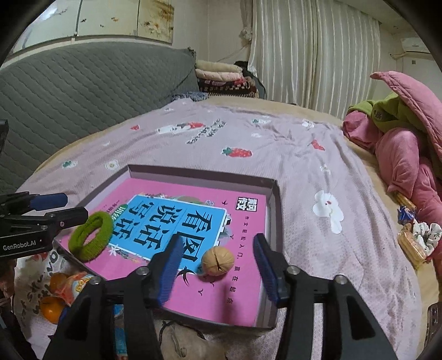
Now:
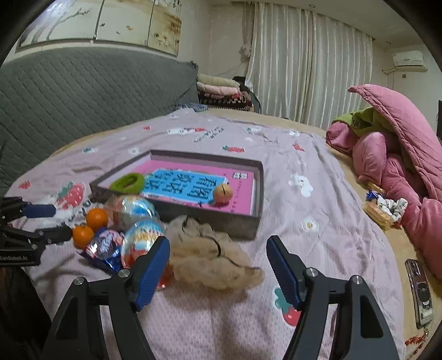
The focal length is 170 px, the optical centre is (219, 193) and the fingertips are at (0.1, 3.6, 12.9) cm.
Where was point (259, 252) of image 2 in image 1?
out of view
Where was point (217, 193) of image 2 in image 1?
[207, 265]
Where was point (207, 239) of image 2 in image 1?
out of view
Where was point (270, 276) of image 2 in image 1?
out of view
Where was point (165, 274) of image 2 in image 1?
out of view
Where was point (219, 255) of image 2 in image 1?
out of view
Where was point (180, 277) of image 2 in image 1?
out of view
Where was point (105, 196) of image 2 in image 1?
[66, 254]
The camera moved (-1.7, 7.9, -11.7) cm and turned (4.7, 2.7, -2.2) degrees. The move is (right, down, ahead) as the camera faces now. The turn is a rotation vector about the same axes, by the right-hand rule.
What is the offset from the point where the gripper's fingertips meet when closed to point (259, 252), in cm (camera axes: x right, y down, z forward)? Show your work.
Same point in image 1: out of view, so can't triangulate
Depth ≈ 18.6 cm
Right of the camera ≈ 4.7 cm
Down from the camera ≈ 6.8 cm
From the fingertips = (right, down, depth) - fingertips = (4.7, 6.8, 18.6) - (0.1, 3.6, 12.9) = (4.6, 3.2, 5.7) cm
Between the fingers? no
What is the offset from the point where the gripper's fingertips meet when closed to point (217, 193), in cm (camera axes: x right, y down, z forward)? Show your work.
Same point in image 1: (207, 265)
Lens distortion: small
Corrected for the turn = (207, 265) rotated by (-4.7, -2.7, 2.2) degrees = (195, 282)
Parallax in y = 282 - 193 = 89 px
Pixels from centre = 282 - 193 = 89 px
Depth = (focal length × move down - pixels from centre × move ahead) / parallax = (170 × 7.9 - 89 × (-11.7)) / 89 = (1343 - (-1041.3)) / 89 = 2384.3 / 89 = 26.8 cm
Right of the camera = (x - centre x) × depth / focal length = (217 - 219) × 26.8 / 170 = -0.3 cm
Down from the camera = (y - centre y) × depth / focal length = (193 - 193) × 26.8 / 170 = 0.0 cm
From the fingertips = (right, down, depth) - fingertips = (-0.3, 0.0, 26.8) - (0.1, 3.6, 12.9) = (-0.4, -3.6, 13.9) cm
Between the fingers? no
